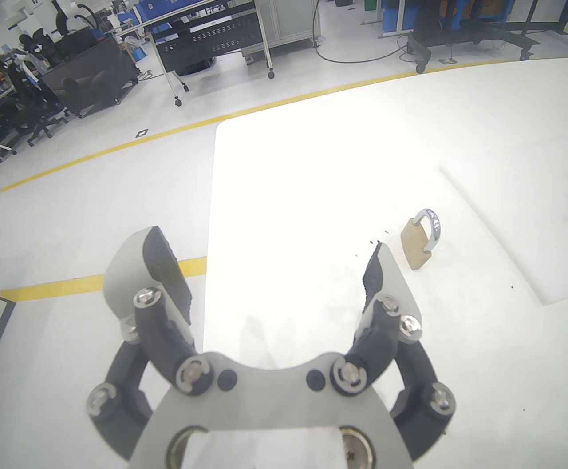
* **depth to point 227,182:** 35 cm
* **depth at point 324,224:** 27 cm
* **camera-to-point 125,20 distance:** 319 cm
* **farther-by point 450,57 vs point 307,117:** 126 cm
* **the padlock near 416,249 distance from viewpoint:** 22 cm
